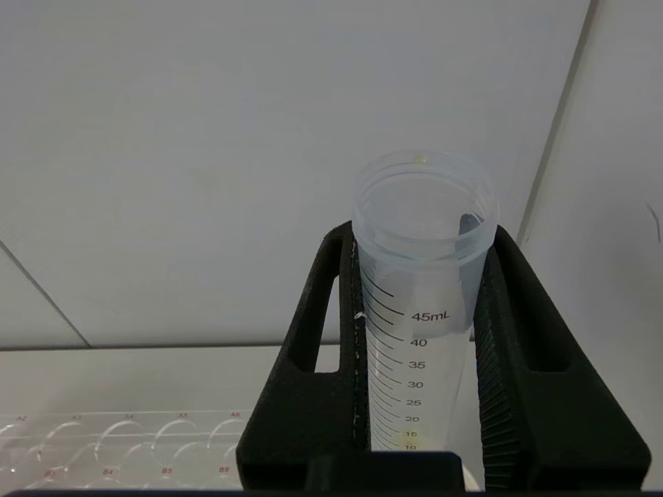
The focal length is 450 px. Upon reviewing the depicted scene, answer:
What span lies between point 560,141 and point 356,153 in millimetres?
131

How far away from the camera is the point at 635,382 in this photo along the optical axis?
20.2 centimetres

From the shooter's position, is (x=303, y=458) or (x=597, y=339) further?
(x=597, y=339)

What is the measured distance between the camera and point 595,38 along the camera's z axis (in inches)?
8.86

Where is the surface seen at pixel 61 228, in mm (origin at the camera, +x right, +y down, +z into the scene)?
(-199, -14, 354)

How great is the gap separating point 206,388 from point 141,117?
242 millimetres

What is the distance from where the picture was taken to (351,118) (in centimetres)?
28.2

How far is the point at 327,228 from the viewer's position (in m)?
0.348

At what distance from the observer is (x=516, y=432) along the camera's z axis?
0.312 feet

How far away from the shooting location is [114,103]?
28.0cm

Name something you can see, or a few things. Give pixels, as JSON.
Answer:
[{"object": "clear plastic graduated test tube", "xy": [417, 303]}]

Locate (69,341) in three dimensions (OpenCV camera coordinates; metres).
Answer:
(-0.252, 0.090, 0.461)

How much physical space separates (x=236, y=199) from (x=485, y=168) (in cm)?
17.7

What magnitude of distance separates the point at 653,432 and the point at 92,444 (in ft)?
1.142

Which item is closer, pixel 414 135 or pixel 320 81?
pixel 320 81

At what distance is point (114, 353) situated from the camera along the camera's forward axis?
452 mm

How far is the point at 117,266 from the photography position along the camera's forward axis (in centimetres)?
38.2

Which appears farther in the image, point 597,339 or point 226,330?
point 226,330
